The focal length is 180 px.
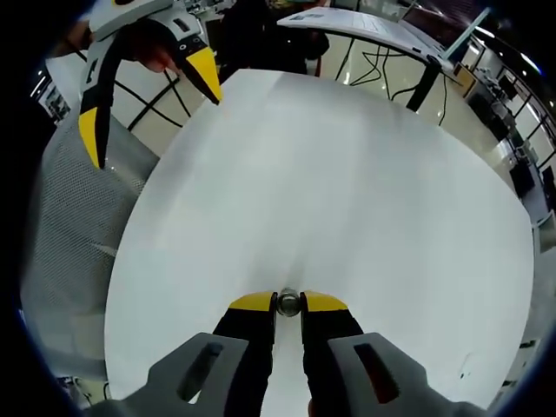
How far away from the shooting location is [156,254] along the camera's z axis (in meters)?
0.172

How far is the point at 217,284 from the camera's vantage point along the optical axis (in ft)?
0.539

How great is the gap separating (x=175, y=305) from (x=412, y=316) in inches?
10.44

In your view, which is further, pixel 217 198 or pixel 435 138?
pixel 435 138

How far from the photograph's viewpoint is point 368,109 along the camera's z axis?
0.261m

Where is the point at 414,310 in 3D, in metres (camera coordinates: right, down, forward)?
(0.150, 0.114, 0.151)

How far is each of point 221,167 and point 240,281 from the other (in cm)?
13.5

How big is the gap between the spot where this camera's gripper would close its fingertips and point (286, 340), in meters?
0.064

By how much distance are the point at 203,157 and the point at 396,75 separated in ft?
9.681

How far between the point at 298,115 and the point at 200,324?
0.975 feet

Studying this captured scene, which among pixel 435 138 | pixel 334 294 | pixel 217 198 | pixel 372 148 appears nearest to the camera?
pixel 334 294

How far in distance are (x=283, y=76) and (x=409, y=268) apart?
1.256ft

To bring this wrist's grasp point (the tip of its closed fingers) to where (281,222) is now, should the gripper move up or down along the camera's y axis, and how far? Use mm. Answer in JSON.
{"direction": "up", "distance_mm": 51}

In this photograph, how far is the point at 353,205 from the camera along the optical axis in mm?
196

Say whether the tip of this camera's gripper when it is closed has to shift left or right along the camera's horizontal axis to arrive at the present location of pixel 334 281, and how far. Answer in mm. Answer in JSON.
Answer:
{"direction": "right", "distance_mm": 44}

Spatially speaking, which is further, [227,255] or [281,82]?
[281,82]

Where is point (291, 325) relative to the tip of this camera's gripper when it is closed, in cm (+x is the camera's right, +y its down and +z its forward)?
(0.2, 4.6, 2.6)

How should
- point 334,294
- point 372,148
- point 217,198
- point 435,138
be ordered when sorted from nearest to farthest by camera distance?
1. point 334,294
2. point 217,198
3. point 372,148
4. point 435,138

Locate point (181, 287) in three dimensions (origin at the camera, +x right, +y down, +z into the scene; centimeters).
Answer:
(-11.0, 8.0, 16.1)

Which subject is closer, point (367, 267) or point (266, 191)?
point (367, 267)

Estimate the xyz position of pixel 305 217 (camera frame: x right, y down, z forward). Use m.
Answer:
(0.021, 0.005, 0.190)

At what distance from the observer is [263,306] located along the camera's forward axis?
0.089 metres

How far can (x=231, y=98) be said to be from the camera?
26.4 cm

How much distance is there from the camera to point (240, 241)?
0.591 feet

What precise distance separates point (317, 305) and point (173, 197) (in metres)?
0.201

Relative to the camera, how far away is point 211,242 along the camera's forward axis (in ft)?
0.588

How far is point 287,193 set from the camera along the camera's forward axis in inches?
7.86
